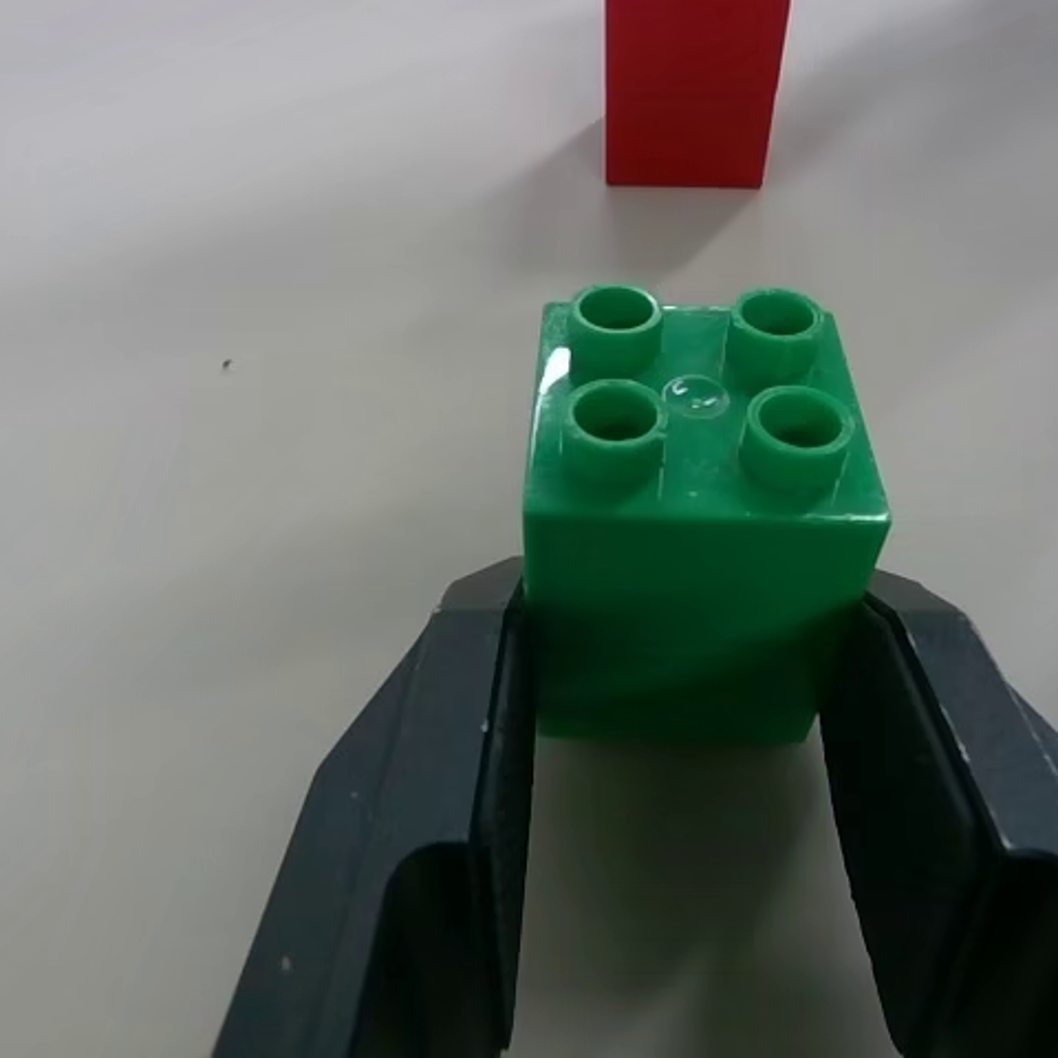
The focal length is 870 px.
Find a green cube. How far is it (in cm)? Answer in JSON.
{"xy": [708, 519], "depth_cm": 7.6}
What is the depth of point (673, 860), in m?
0.09
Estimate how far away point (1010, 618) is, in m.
0.10
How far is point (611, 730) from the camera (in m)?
0.09
